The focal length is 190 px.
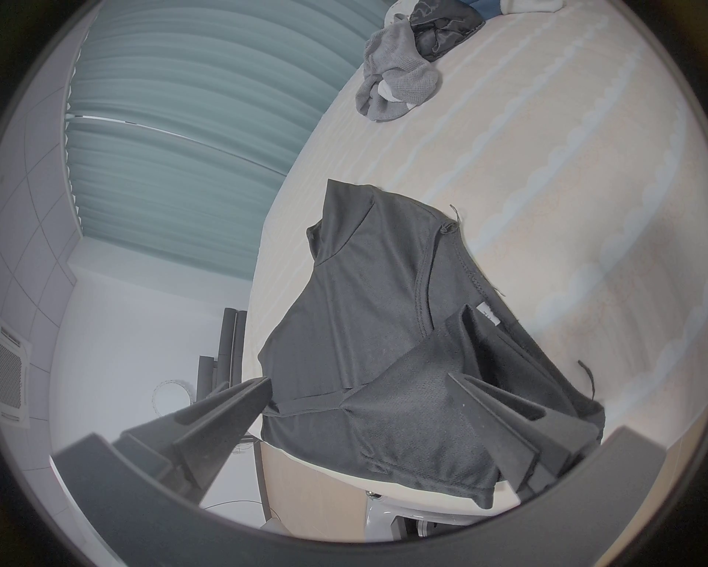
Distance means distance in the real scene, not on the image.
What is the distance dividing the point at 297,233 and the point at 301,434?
0.49 metres

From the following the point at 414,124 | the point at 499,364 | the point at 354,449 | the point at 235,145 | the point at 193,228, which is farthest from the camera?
the point at 193,228

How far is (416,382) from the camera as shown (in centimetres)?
14.0

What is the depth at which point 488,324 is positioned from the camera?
0.11 metres

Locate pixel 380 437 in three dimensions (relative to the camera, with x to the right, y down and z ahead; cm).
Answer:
(2.6, 14.9, 15.3)

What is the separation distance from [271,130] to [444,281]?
162.2 centimetres

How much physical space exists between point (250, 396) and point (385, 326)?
0.478 feet

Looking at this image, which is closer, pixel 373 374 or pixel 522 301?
pixel 522 301

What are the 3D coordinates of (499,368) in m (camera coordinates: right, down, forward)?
(0.097, 0.056, 0.101)

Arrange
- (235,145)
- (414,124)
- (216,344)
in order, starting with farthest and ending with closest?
(216,344)
(235,145)
(414,124)

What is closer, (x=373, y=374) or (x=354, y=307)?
(x=373, y=374)

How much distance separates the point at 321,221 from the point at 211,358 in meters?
2.26

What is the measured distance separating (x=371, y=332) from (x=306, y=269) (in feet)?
0.81

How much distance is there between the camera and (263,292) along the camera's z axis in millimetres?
755

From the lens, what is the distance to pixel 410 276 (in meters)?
0.18

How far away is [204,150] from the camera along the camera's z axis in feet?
3.47

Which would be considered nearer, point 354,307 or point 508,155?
point 508,155

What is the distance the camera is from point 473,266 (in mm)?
135

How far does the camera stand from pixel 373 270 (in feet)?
0.74

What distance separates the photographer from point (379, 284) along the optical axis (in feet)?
0.70

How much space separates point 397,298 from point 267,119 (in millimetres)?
1599

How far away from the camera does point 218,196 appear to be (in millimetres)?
1428

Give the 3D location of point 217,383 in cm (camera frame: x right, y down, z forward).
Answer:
(-147.4, 107.2, 164.3)
